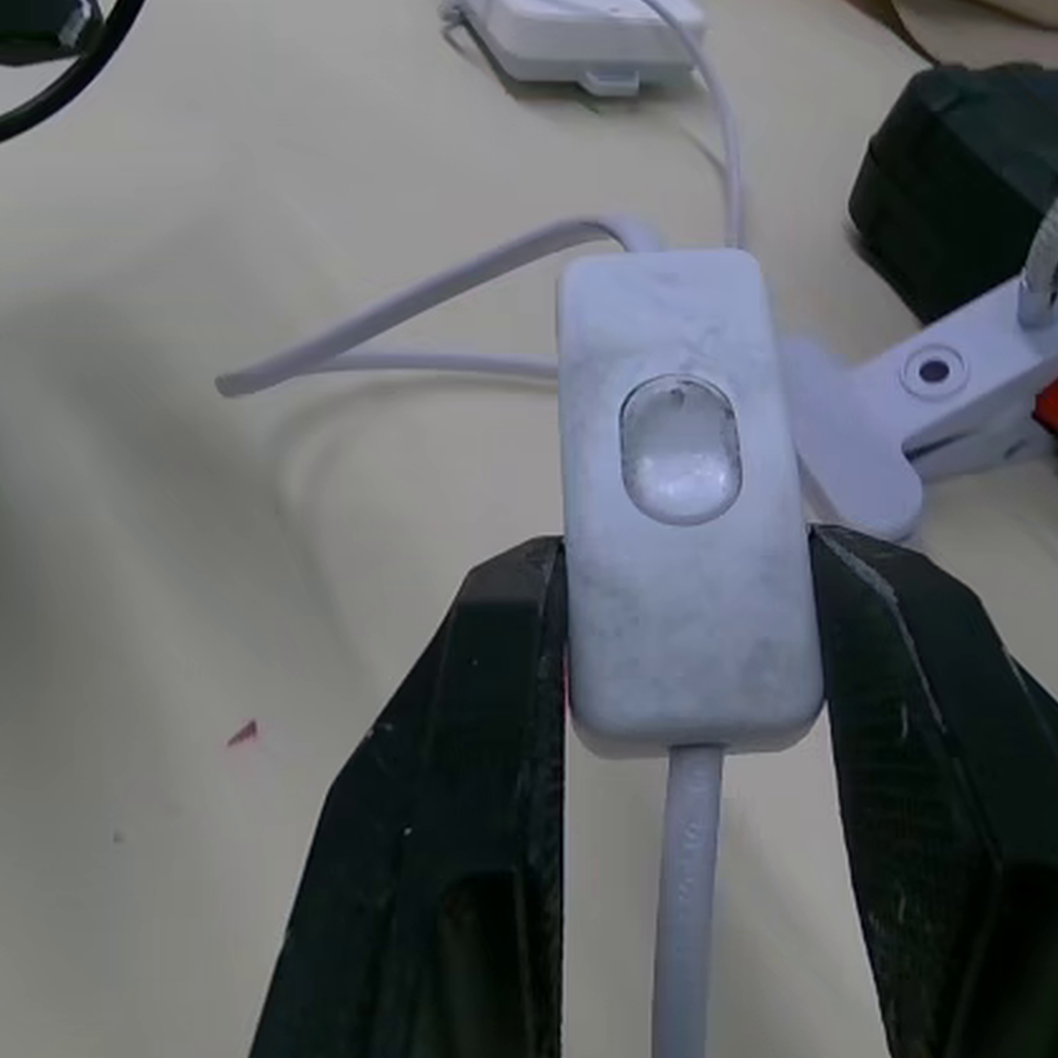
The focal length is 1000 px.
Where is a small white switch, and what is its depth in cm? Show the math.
Location: (690, 498)
Endpoints: (623, 453), (739, 447)
Size in pixels = √((739 − 623)² + (453 − 447)²) = 116 px
Actual size ≈ 1.1 cm
Depth = focal length × actual size / size in pixels = 1000 × 1.1 / 116 = 9.5 cm
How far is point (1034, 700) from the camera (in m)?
0.07
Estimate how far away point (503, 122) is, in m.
0.38
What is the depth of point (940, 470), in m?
0.30
